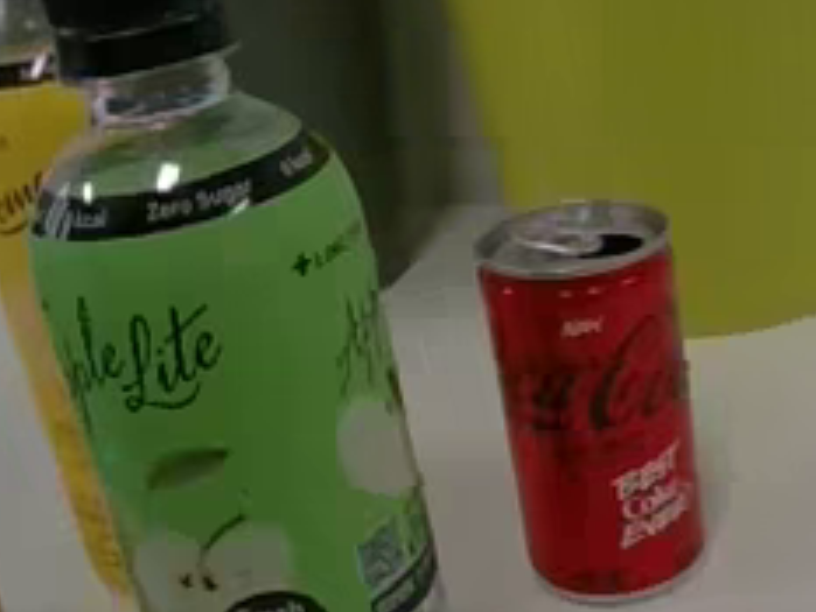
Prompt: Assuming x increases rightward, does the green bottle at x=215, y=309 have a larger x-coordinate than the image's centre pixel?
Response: no

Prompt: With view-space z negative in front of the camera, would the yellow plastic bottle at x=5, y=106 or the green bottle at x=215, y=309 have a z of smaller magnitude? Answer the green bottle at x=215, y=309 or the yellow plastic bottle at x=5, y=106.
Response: the green bottle

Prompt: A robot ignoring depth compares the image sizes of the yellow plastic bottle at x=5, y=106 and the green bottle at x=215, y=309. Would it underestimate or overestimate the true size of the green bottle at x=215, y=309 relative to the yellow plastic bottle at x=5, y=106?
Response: overestimate

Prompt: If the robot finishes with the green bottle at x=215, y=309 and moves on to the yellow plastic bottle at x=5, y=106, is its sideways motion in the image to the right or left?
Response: left

